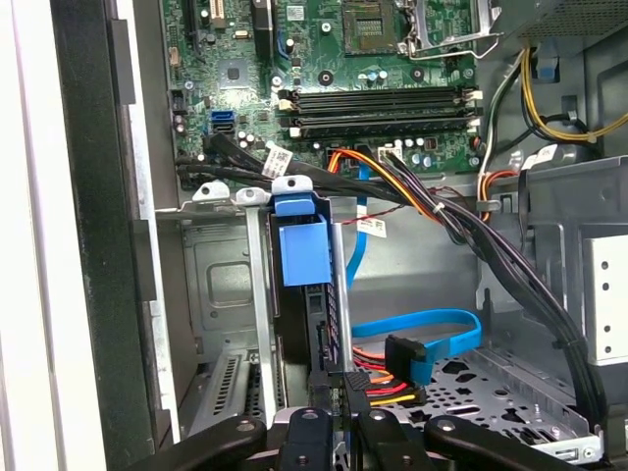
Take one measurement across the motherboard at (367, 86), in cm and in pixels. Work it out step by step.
Physical span: about 24.0 cm
Edges: (170, 86), (475, 86)
Apparent span = 475 - 170 = 305 px
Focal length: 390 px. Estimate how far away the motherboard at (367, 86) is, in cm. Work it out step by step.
Depth = focal length * physical span / apparent span = 390 * 24.0 / 305 = 30.7 cm
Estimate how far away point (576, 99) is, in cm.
34.1
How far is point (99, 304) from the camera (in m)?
0.145
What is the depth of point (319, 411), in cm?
11.3
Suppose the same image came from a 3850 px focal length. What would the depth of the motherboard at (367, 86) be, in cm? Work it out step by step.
Depth = focal length * physical span / apparent span = 3850 * 24.0 / 305 = 303.0 cm
